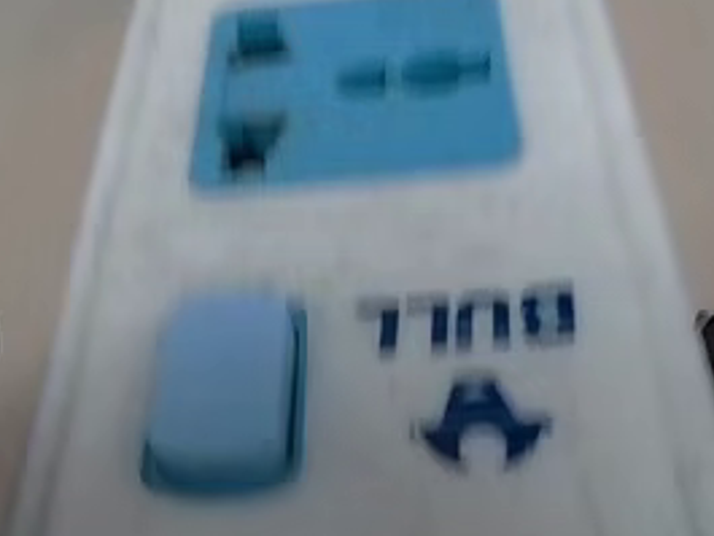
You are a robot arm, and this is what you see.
Of the two objects, the blue switch and the power strip, the one that is longer in reality is the power strip.
Moving the power strip over to the blue switch requires a horizontal shift in the frame to the left.
